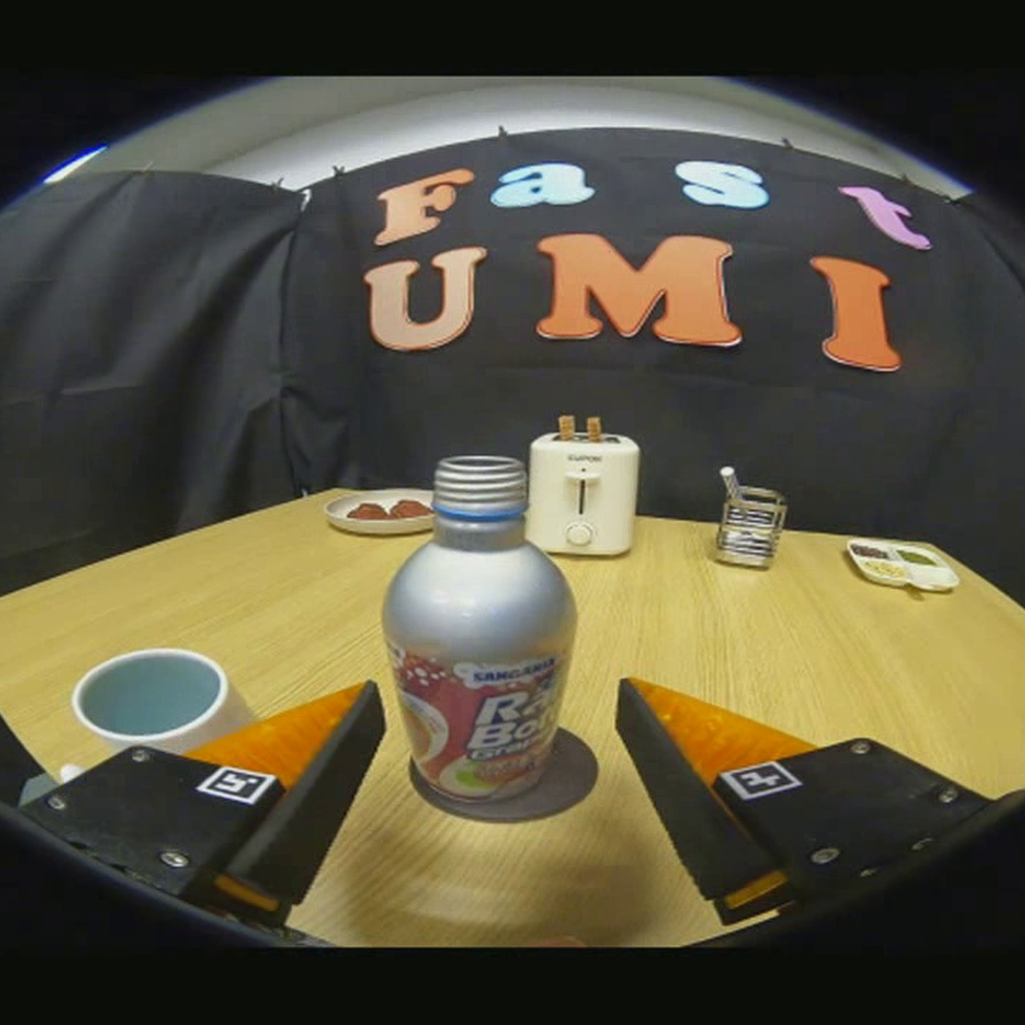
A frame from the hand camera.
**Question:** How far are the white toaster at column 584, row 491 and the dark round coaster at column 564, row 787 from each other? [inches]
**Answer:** My estimate is 17.8in.

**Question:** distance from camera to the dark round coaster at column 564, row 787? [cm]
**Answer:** I'd estimate 20.5cm.

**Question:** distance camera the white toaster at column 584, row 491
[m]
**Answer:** Around 0.595m.

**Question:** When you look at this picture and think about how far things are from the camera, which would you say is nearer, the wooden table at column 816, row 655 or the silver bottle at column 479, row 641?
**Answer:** Should be the silver bottle.

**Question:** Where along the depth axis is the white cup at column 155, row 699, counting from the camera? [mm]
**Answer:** 159mm from the camera.

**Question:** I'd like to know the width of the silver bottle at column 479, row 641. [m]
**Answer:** That'd be about 0.068m.

